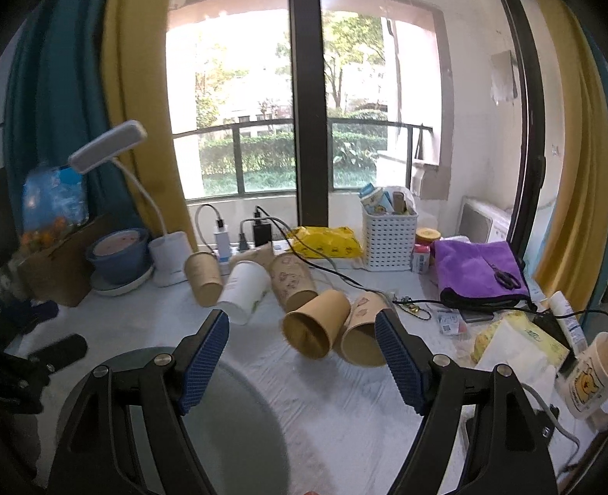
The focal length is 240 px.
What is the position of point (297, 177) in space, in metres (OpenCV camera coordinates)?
(-0.015, -0.169, 0.559)

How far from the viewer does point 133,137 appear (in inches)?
10.02

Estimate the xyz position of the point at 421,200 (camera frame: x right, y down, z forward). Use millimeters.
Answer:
(1053, -422, 1935)

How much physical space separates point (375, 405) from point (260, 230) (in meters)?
0.364

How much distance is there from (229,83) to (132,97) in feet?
4.851

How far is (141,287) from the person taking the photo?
41.6 cm

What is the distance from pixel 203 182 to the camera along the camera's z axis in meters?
1.859

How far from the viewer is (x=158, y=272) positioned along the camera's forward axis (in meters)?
0.445

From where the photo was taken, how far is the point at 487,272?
33.5 centimetres

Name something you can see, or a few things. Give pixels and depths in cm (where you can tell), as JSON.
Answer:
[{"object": "plain brown cup", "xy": [316, 323]}, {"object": "brown box", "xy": [60, 273]}, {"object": "printed cup", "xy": [363, 331], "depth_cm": 28.5}, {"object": "purple cloth", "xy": [480, 273], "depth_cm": 33.6}, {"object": "mug", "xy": [587, 374]}]

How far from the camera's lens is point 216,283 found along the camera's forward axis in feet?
1.196

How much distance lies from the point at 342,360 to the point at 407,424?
0.120 meters

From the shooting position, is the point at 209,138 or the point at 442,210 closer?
the point at 209,138

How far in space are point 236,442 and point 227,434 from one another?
0.014m

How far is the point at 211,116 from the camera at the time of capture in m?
1.538

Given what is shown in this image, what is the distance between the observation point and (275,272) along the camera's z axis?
0.375 metres

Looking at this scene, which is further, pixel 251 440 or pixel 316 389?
pixel 316 389

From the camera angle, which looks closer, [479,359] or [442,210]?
[479,359]
